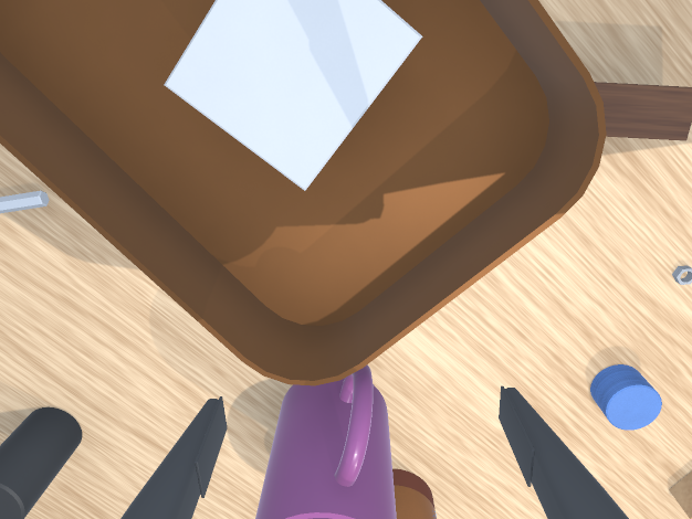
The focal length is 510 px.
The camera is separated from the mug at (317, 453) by 254 millimetres.
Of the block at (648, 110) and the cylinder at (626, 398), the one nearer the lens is the block.
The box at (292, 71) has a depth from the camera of 181 millimetres.
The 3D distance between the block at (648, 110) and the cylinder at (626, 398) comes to 165 millimetres.
